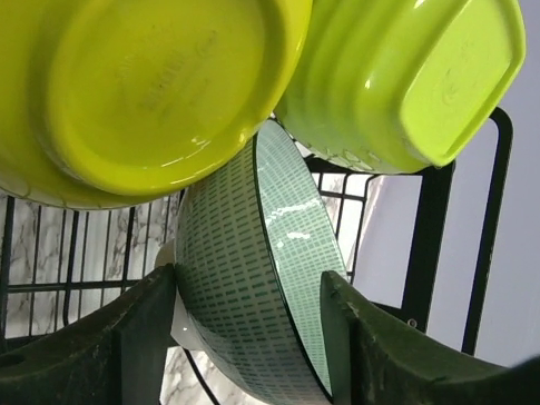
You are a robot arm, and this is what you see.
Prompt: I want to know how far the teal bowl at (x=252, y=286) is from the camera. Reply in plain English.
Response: Looking through the camera, the teal bowl at (x=252, y=286) is about 119 mm away.

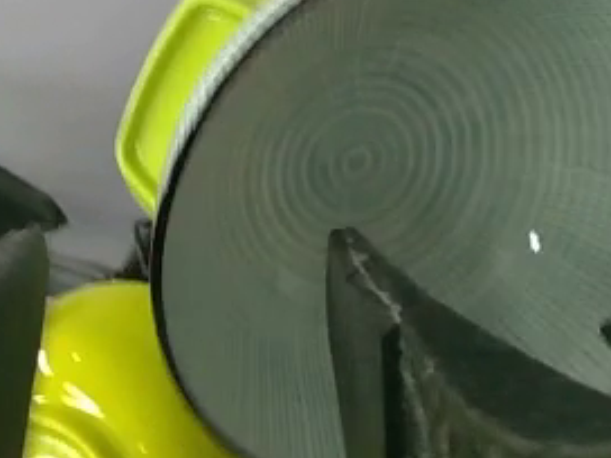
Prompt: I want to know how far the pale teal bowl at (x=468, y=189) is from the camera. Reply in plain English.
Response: Looking through the camera, the pale teal bowl at (x=468, y=189) is about 179 mm away.

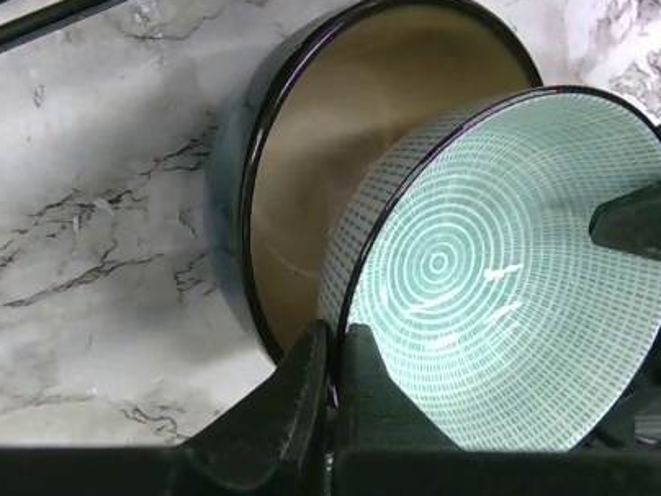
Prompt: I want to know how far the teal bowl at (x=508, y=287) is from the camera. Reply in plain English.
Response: Looking through the camera, the teal bowl at (x=508, y=287) is about 193 mm away.

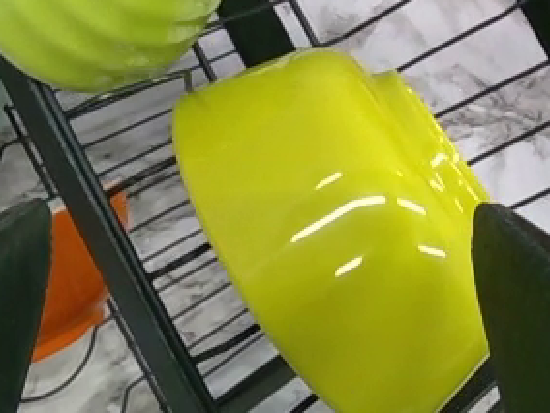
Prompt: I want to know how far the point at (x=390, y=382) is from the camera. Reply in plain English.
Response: Looking through the camera, the point at (x=390, y=382) is about 179 mm away.

